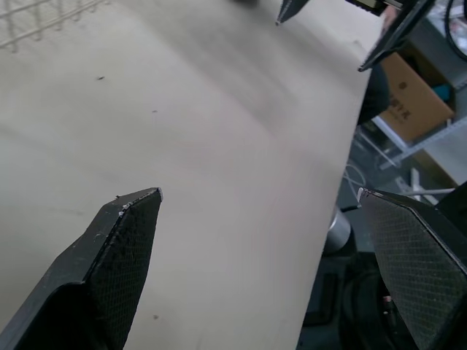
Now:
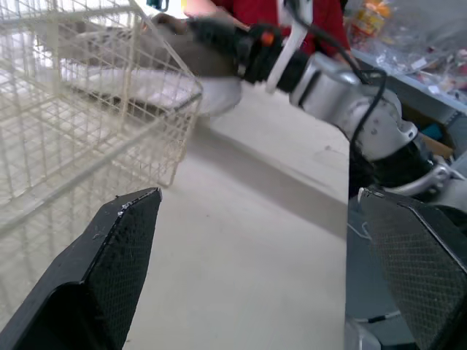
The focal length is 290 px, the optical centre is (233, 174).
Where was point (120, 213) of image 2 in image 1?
on the gripper
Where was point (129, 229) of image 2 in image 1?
on the gripper
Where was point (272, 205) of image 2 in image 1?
[297, 63]
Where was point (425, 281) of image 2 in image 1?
on the gripper
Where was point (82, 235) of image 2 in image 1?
on the gripper
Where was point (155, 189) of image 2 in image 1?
on the gripper
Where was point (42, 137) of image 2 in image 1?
out of view
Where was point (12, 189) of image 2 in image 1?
out of view
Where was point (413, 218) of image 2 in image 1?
on the gripper
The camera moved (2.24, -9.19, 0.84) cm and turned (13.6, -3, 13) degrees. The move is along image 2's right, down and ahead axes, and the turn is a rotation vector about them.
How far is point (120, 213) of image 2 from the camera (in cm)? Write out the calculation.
Same point in image 1: it moves with the camera, so can't triangulate
Estimated depth ≈ 7.2 cm
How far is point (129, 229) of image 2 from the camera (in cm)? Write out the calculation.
Same point in image 1: it moves with the camera, so can't triangulate
Estimated depth ≈ 7.4 cm
